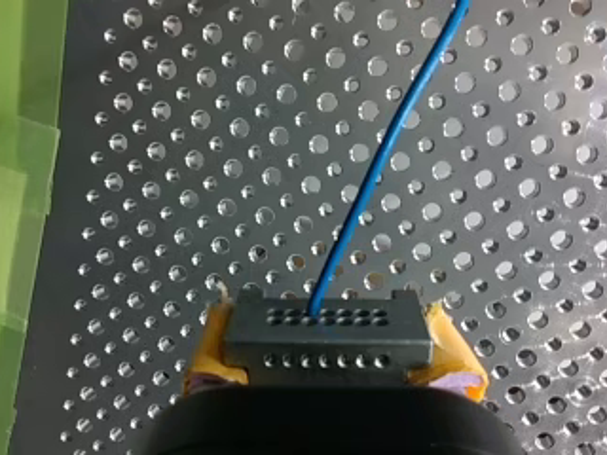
Of the surface at column 97, row 306 and the surface at column 583, row 179, the shallower in depth is the surface at column 583, row 179.
In camera coordinates, the surface at column 181, row 382 has a depth of 31 centimeters.
Looking through the camera, the surface at column 477, row 336 is about 28 centimeters away.
The depth of the surface at column 363, row 50 is 27 centimeters.
The Euclidean distance from the surface at column 313, row 173 to the surface at column 583, row 179 measures 12 centimeters.
The distance from the camera to the surface at column 450, row 201 is 27 centimeters.
Along the camera's viewing axis, the surface at column 313, row 173 is 28 centimeters out.
